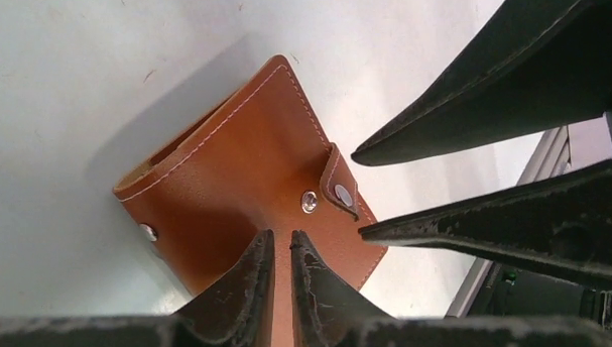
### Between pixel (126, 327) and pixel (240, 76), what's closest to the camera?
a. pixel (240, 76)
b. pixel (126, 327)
b

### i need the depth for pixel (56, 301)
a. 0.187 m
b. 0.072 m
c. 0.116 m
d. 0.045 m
c

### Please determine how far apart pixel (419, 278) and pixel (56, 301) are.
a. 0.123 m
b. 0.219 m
b

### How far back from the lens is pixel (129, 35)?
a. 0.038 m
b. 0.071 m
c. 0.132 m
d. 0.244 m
c

